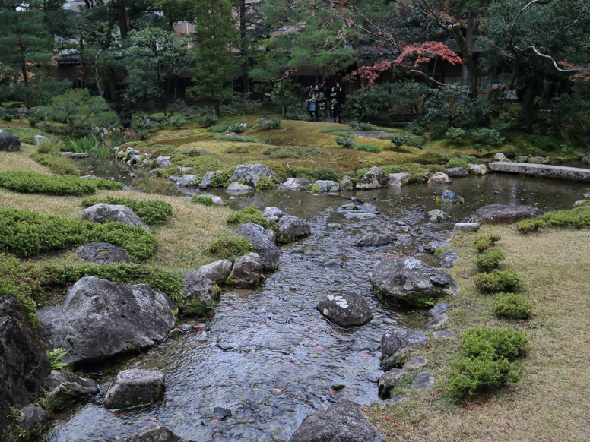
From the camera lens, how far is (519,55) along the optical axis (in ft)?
81.0

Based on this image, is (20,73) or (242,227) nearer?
(242,227)

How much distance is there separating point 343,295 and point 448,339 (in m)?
2.18

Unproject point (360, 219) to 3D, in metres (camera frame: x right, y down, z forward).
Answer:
(2.07, -0.03, 15.21)

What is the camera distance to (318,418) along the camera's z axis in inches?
213

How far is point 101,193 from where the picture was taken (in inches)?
543

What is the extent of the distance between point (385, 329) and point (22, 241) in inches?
262

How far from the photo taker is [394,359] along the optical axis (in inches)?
273

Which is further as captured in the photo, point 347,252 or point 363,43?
point 363,43

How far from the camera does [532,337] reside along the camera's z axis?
22.2ft

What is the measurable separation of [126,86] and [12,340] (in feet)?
122

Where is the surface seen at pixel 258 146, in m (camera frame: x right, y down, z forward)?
(-1.89, -3.91, 24.87)

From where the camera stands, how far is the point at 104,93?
39.4 metres

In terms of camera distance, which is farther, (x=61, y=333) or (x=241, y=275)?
(x=241, y=275)

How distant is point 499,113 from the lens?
28.0 metres

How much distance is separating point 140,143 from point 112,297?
72.7 feet

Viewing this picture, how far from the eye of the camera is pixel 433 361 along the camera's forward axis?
21.6 ft

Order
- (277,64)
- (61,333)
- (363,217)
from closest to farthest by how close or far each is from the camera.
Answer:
(61,333) < (363,217) < (277,64)

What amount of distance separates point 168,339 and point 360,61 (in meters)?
28.6

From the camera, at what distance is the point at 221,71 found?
31.2 metres

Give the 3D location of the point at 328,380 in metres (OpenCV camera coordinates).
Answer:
(0.46, 2.22, 6.65)

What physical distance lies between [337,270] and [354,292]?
63.7 inches

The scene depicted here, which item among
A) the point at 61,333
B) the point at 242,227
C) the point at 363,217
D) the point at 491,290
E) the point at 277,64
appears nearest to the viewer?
the point at 61,333
